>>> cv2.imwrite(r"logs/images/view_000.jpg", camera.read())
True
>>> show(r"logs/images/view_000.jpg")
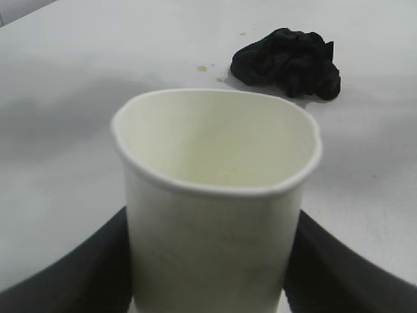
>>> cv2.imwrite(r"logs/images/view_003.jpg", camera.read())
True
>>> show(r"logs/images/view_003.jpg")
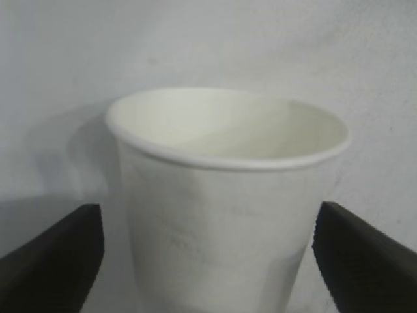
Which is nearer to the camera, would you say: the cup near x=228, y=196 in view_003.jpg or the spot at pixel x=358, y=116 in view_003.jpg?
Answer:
Pretty sure it's the cup near x=228, y=196 in view_003.jpg.
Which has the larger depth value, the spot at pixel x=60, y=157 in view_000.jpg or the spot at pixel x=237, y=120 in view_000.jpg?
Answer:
That would be the spot at pixel x=60, y=157 in view_000.jpg.
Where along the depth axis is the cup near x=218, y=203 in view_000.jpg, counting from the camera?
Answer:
The camera is 7 centimeters from the cup near x=218, y=203 in view_000.jpg.
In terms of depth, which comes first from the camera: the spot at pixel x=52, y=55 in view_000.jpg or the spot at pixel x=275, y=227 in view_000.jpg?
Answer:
The spot at pixel x=275, y=227 in view_000.jpg is closer.
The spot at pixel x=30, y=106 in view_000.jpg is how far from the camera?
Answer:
I'd say 26 centimeters.
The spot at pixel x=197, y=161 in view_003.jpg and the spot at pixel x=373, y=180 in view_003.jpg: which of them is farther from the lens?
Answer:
The more distant is the spot at pixel x=373, y=180 in view_003.jpg.
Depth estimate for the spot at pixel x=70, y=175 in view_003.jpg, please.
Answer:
About 14 centimeters.
